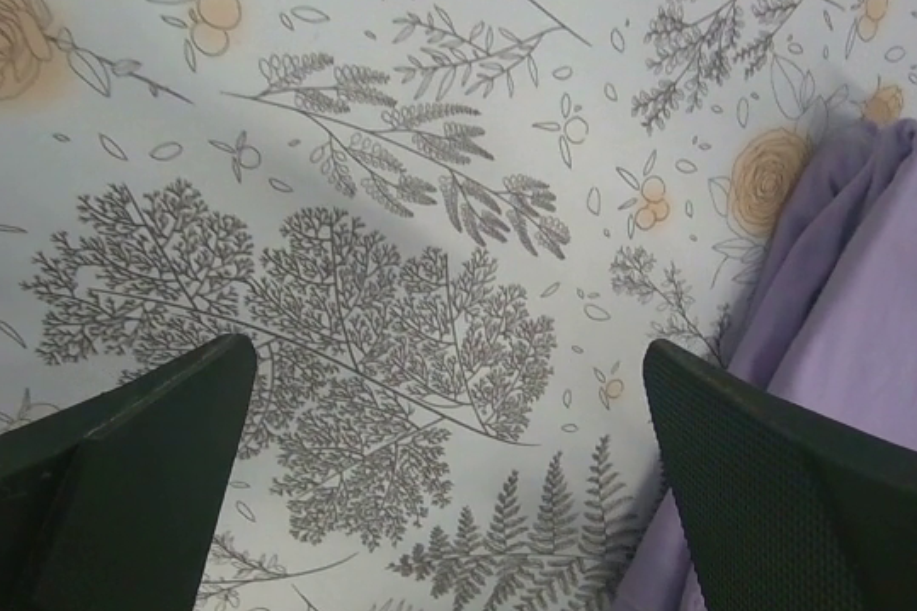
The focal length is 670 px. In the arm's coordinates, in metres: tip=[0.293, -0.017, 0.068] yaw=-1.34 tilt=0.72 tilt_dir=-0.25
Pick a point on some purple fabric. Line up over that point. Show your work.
Purple fabric: pixel (877, 317)
Where the gripper would land: (377, 292)
Offset right in the picture ~ 0.172 m
Offset up in the picture ~ -0.018 m
Picture right, in the arm's axes = (cos(yaw), sin(yaw)) = (cos(-1.34), sin(-1.34)) = (0.229, -0.973)
Picture up, in the arm's axes = (-sin(yaw), cos(yaw)) = (0.973, 0.229)
Move = offset right * picture right + offset up * picture up = 0.172 * (0.229, -0.973) + (-0.018) * (0.973, 0.229) = (0.022, -0.171) m
Target = tip + move = (0.293, -0.017) + (0.022, -0.171) = (0.315, -0.188) m
Length of the move = sqrt(0.022**2 + (-0.171)**2) = 0.172 m
Lined up to begin with (within 0.02 m)? 0.172 >= 0.02, so no
